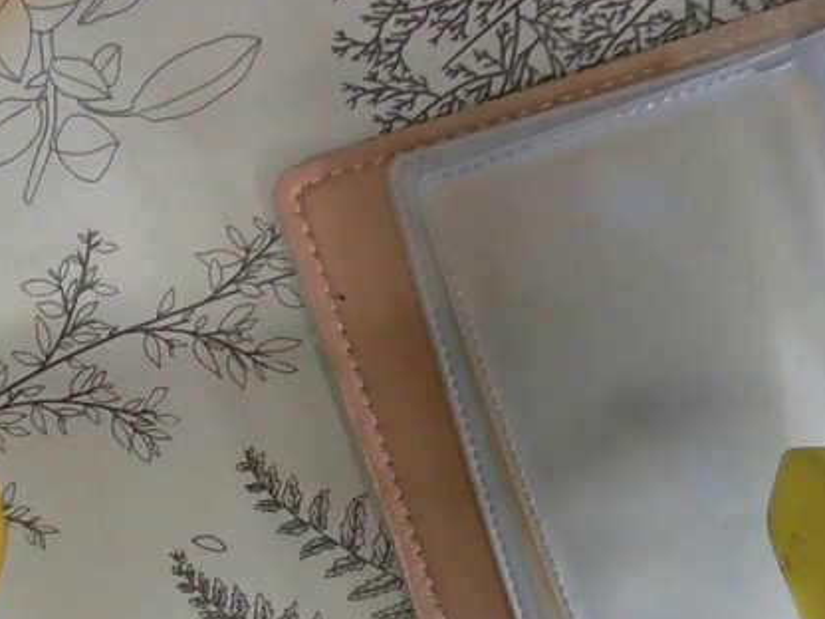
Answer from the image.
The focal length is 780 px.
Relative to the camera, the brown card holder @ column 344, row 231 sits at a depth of 4.4 inches.
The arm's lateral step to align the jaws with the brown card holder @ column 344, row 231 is 0.2 inches to the left.
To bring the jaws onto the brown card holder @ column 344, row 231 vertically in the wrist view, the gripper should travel 0.8 inches up.
